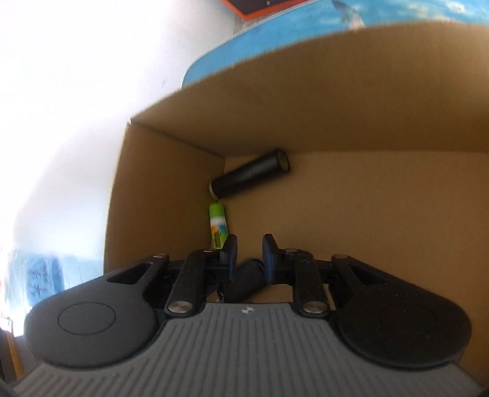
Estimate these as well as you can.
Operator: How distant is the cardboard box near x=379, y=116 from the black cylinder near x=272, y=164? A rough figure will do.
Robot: Just about 4 inches.
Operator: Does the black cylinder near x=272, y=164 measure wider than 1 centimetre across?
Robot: yes
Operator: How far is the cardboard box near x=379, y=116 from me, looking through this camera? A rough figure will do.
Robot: 4 inches or so.
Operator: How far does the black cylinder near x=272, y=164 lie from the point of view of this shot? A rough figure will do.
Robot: Depth: 8 inches.
